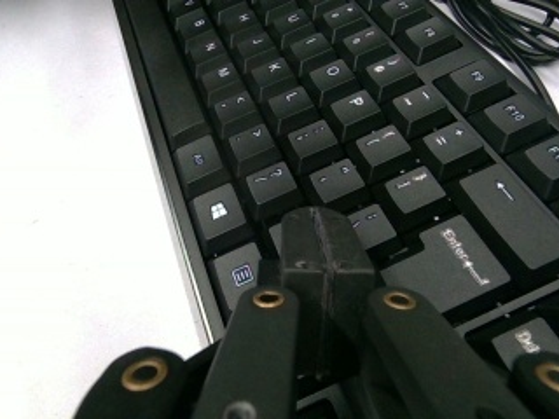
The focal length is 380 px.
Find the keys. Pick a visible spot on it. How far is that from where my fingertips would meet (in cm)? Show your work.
Where the fingertips would meet: pixel (303, 231), depth ≈ 11.2 cm
Keys: pixel (341, 105), depth ≈ 13.5 cm
Ahead = object depth − fingertip depth = 13.5 − 11.2 = 2.3 cm
Right of the fingertips ≈ 1.5 cm
Down from the fingertips ≈ -4.4 cm
Total distance = √(ahead² + right² + down²) = √(2.3² + 1.5² + (-4.4)²) = 5.2 cm
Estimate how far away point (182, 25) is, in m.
0.178
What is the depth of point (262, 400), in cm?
4.8
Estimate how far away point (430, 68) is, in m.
0.139
